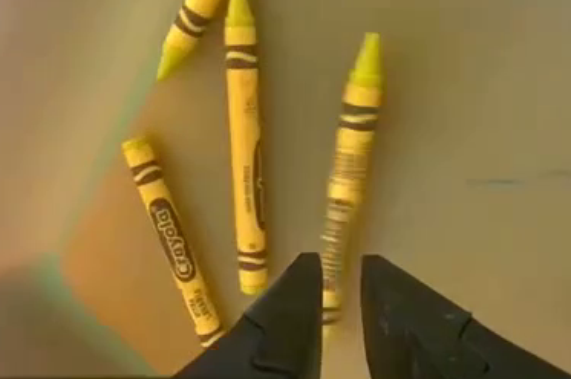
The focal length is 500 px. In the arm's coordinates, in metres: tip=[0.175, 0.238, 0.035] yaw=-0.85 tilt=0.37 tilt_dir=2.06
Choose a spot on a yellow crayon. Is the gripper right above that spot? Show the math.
Yellow crayon: pixel (349, 161)
Where the gripper would land: (378, 224)
Gap right in the picture ≈ -0.008 m
Gap up in the picture ≈ 0.020 m
Picture right, in the arm's axes = (cos(yaw), sin(yaw)) = (cos(-0.85), sin(-0.85)) = (0.660, -0.751)
Picture up, in the arm's axes = (-sin(yaw), cos(yaw)) = (0.751, 0.660)
Move = gap right × picture right + gap up × picture up = -0.008 × (0.660, -0.751) + 0.020 × (0.751, 0.660) = (0.010, 0.019) m
Target = tip + move = (0.175, 0.238) + (0.010, 0.019) = (0.185, 0.257) m
Distance to move = √(0.010² + 0.019²) = 0.021 m
Lined up (within 0.02 m)? 0.021 ≥ 0.02, so no
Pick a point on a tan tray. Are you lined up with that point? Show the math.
Tan tray: pixel (538, 92)
Where the gripper would land: (378, 224)
Gap right in the picture ≈ 0.038 m
Gap up in the picture ≈ 0.039 m
Picture right, in the arm's axes = (cos(yaw), sin(yaw)) = (cos(-0.85), sin(-0.85)) = (0.660, -0.751)
Picture up, in the arm's axes = (-sin(yaw), cos(yaw)) = (0.751, 0.660)
Move = gap right × picture right + gap up × picture up = 0.038 × (0.660, -0.751) + 0.039 × (0.751, 0.660) = (0.054, -0.003) m
Target = tip + move = (0.175, 0.238) + (0.054, -0.003) = (0.229, 0.235) m
Distance to move = √(0.054² + (-0.003)²) = 0.054 m
Lined up (within 0.02 m)? 0.054 ≥ 0.02, so no
